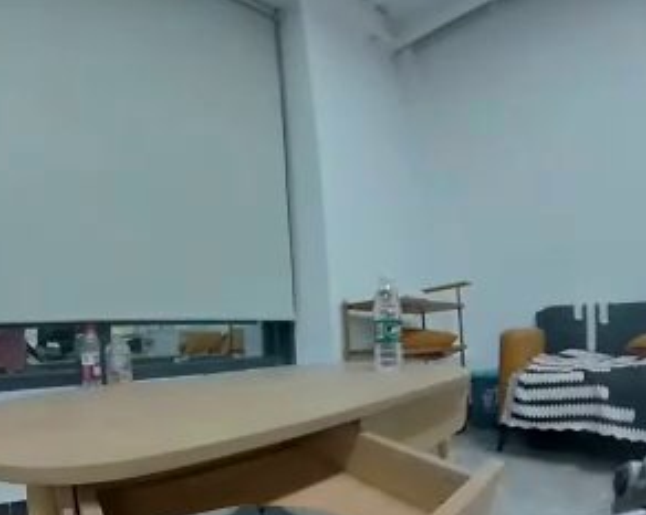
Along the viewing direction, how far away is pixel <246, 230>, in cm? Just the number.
155.6
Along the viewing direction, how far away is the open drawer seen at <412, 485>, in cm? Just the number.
32.3
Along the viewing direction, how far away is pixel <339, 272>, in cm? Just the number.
162.2
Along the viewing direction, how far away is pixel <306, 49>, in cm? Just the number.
188.0
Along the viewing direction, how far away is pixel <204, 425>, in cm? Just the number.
29.5
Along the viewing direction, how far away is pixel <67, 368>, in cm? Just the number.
100.4
